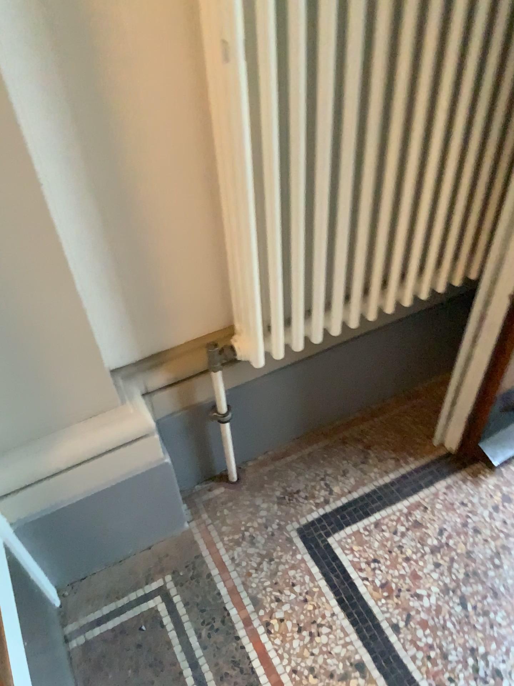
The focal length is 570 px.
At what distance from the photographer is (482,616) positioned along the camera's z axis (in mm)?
1189

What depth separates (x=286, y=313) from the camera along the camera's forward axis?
1.11 m

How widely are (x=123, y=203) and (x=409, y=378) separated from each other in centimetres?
100

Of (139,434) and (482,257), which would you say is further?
(482,257)

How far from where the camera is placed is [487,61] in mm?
939

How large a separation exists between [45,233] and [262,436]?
84 centimetres

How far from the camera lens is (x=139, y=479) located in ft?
3.82

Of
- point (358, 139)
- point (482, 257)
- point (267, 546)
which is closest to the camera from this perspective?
point (358, 139)

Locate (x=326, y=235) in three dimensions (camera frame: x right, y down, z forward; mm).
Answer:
(130, -183, 1042)

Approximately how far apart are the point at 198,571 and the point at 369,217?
2.79 ft

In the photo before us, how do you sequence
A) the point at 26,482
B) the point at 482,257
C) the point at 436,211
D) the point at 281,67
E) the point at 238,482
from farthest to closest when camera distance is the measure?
the point at 238,482
the point at 482,257
the point at 436,211
the point at 26,482
the point at 281,67

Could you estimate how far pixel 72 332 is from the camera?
0.92m

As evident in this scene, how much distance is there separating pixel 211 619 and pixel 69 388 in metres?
0.59

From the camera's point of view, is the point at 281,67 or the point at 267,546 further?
the point at 267,546

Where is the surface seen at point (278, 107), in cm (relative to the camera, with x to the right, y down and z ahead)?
(3, -33, 83)

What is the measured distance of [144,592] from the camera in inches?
49.2

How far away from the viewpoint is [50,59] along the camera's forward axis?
755 mm

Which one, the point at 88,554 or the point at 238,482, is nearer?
the point at 88,554

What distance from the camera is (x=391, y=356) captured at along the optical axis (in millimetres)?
1510

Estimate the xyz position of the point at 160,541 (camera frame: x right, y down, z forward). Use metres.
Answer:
(-0.22, 0.48, 1.32)

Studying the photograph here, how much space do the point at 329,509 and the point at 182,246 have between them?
0.74 metres

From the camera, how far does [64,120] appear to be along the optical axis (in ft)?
2.66

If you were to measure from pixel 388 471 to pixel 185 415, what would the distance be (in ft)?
1.81
